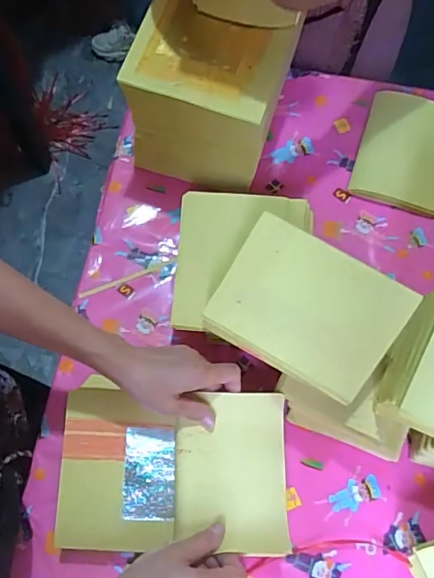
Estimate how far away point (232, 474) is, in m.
0.489
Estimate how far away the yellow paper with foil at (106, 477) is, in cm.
51.1
